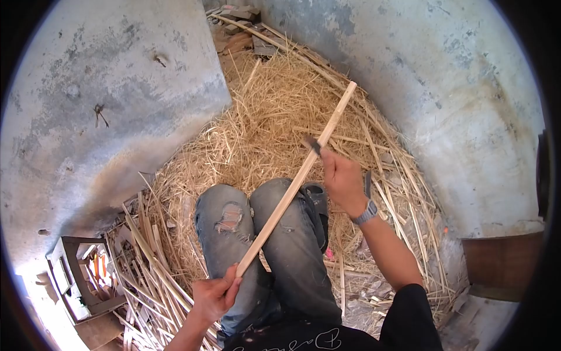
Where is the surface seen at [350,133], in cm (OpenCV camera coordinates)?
(38.6, -21.2, 84.1)

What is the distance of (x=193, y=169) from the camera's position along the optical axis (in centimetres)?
79.6

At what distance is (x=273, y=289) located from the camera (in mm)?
436

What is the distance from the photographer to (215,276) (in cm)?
32.6

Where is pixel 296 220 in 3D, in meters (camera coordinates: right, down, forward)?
(0.043, 0.086, 0.342)

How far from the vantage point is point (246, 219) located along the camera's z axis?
0.336 m

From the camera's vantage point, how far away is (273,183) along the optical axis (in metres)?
0.364

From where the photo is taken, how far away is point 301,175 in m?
0.335

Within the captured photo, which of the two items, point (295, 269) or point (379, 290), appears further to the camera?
point (379, 290)

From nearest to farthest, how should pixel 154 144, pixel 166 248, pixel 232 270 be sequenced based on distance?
pixel 232 270
pixel 154 144
pixel 166 248

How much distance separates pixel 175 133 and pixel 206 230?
23.02 inches

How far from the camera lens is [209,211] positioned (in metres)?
0.314

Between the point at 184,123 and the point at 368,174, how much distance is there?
875 mm

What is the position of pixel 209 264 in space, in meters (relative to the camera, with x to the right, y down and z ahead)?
(-0.137, 0.185, 0.329)

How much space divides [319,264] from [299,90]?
0.796m

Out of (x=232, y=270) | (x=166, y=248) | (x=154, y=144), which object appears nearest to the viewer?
(x=232, y=270)

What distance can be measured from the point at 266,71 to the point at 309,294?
972 millimetres

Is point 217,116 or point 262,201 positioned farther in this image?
point 217,116

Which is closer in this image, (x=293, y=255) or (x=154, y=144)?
(x=293, y=255)

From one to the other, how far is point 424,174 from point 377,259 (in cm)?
88.4

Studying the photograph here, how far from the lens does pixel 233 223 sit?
1.021 feet

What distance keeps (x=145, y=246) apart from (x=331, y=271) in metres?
0.927

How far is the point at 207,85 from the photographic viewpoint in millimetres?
611
